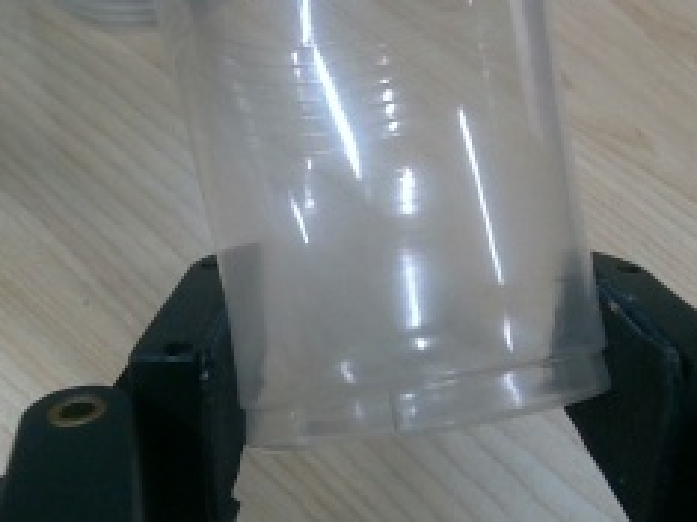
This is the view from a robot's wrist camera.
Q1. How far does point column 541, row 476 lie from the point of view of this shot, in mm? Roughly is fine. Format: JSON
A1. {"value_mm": 184}

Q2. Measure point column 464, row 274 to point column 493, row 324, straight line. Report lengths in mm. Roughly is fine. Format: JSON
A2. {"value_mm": 7}

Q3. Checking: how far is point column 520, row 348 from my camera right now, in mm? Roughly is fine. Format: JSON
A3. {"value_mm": 76}

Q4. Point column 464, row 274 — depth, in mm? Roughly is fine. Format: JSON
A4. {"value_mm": 75}

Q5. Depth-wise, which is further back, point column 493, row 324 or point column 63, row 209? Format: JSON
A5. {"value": "point column 63, row 209"}

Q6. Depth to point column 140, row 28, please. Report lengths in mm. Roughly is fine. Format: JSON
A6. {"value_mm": 217}

